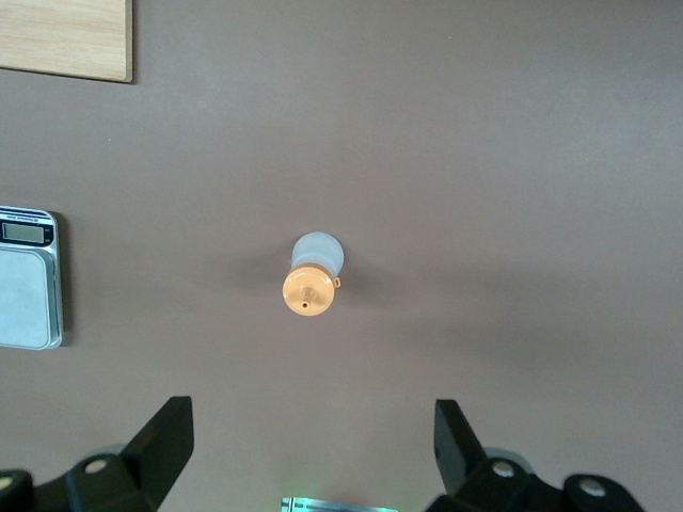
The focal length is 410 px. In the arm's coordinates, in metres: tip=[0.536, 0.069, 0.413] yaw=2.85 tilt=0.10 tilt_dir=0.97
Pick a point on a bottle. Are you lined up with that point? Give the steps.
Bottle: at (313, 274)
Going straight down, the gripper lands at: (342, 237)
Error right in the picture ~ -0.025 m
Error up in the picture ~ -0.011 m
Picture right, in the arm's axes = (cos(yaw), sin(yaw)) = (cos(2.85), sin(2.85)) = (-0.958, 0.287)
Picture up, in the arm's axes = (-sin(yaw), cos(yaw)) = (-0.287, -0.958)
Move = error right * picture right + error up * picture up = -0.025 * (-0.958, 0.287) + (-0.011) * (-0.287, -0.958) = (0.027, 0.003) m
Goal = tip + move = (0.536, 0.069) + (0.027, 0.003) = (0.563, 0.072) m
Distance to move = sqrt(0.027**2 + 0.003**2) = 0.027 m
Lined up (within 0.02 m)? 0.027 >= 0.02, so no
